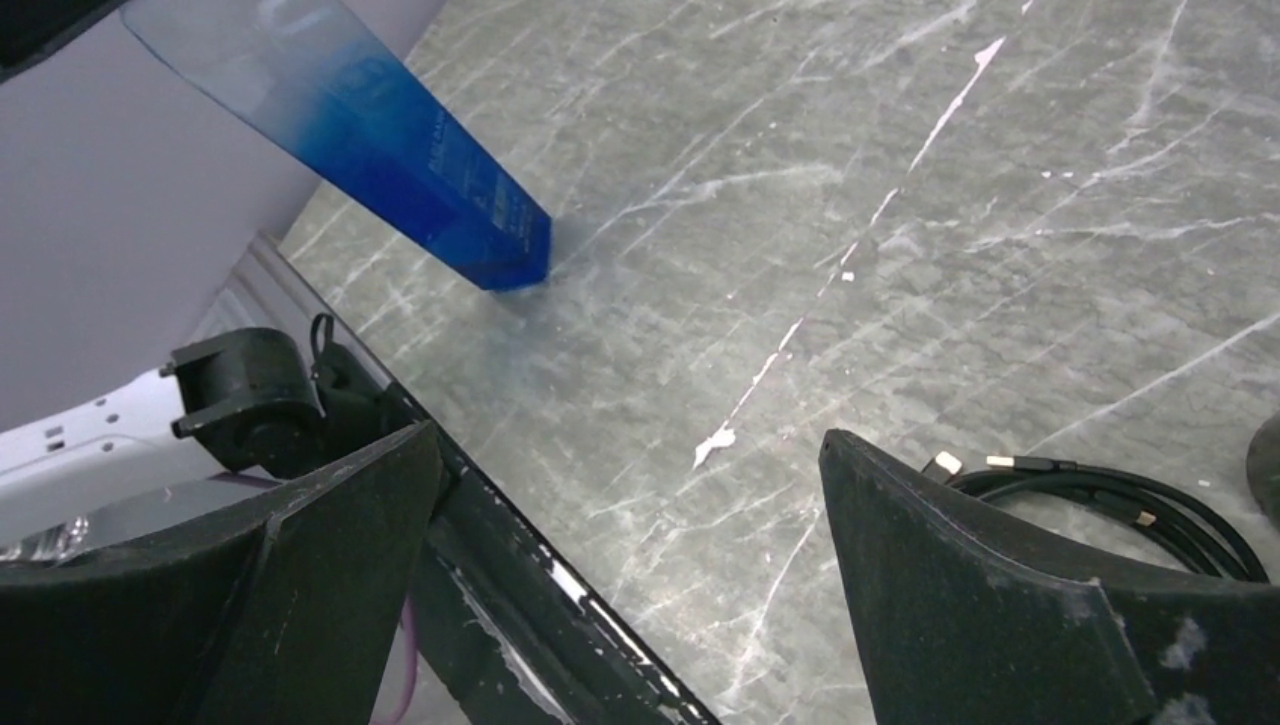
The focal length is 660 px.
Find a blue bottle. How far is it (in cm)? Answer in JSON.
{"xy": [286, 59], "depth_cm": 31.5}
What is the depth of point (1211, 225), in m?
0.33
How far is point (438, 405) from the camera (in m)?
0.52
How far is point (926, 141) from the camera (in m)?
0.41
